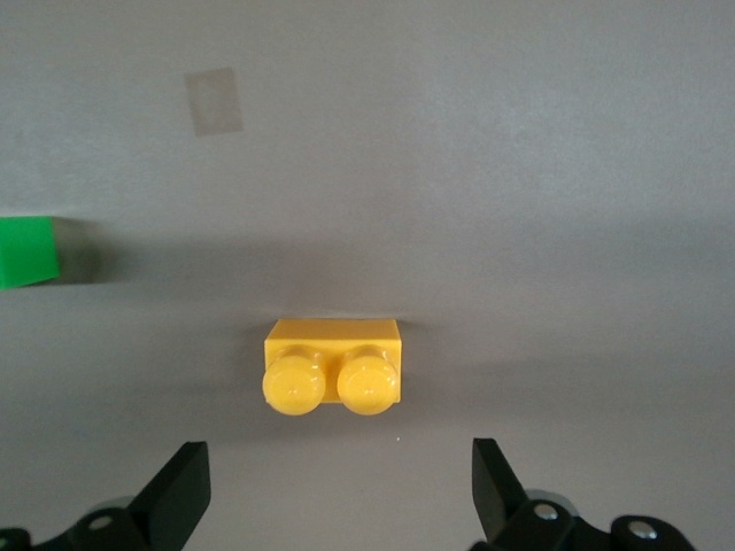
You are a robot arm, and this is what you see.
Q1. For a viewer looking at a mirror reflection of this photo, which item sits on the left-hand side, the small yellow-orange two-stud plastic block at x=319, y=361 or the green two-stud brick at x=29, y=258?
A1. the small yellow-orange two-stud plastic block

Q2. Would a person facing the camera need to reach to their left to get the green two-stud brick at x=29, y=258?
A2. no

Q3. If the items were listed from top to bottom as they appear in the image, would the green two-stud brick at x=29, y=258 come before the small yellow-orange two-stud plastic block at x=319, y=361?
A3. yes

